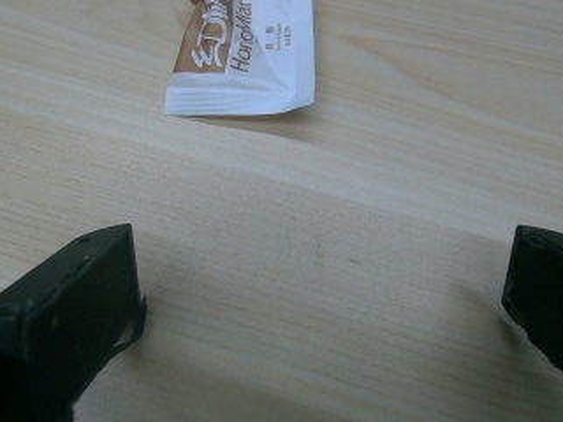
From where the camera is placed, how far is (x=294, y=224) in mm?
113

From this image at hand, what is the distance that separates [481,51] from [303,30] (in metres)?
0.070

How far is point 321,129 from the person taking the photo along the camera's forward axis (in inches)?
5.05

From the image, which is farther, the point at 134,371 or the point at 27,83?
the point at 27,83

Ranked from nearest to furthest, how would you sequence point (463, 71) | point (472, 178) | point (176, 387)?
1. point (176, 387)
2. point (472, 178)
3. point (463, 71)

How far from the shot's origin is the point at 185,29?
0.148 m

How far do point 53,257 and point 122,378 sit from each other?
0.042m

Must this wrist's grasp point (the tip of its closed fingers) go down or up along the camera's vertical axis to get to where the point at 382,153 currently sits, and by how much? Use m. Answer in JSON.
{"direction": "up", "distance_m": 0.025}

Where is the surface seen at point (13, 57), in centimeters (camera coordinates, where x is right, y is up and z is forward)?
(-9.8, 5.7, 14.0)

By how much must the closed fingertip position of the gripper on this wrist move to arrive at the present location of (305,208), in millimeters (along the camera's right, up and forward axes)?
(-3, 7, 3)

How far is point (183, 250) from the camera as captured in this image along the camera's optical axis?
11.0 centimetres

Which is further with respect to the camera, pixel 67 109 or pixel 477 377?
pixel 67 109

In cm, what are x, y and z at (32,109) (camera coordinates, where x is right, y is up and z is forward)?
(-8.4, 3.4, 13.0)

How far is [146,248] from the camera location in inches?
4.31

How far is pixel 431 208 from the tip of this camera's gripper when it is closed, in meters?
0.037

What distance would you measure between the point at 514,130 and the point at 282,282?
0.095 meters

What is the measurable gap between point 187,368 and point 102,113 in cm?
8.8

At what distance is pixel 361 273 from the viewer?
10.8 centimetres

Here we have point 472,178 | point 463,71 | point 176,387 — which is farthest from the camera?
point 463,71

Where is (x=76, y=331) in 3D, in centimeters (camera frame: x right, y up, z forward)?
(-3.3, -2.0, 6.2)

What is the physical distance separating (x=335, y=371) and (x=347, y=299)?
0.062ft

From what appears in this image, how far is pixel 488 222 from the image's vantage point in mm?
115

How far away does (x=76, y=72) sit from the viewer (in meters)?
0.137

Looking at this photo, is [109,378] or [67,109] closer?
[109,378]

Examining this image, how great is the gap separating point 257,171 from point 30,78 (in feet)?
0.295

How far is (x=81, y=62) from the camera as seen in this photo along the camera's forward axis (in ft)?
0.458

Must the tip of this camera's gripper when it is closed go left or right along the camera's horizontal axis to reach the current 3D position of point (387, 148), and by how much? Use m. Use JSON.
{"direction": "right", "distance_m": 0.025}
